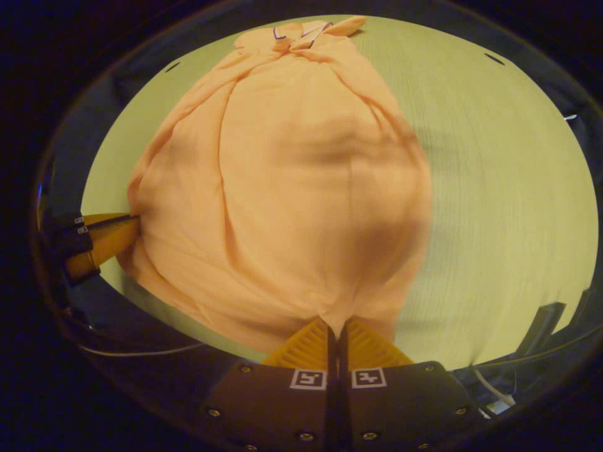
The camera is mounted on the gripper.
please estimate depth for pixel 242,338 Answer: about 5.6 inches
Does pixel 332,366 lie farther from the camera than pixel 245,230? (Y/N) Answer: N
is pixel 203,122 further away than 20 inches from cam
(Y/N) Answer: N
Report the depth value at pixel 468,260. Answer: about 4.0 inches
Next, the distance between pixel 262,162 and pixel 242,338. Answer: about 6.4 inches
